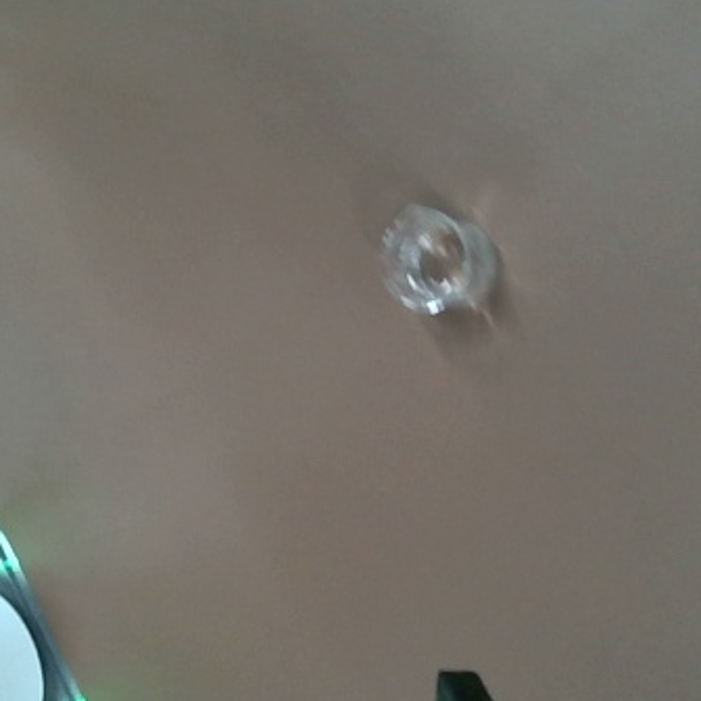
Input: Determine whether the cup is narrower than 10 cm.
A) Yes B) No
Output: A
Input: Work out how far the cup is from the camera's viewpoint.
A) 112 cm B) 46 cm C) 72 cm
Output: B
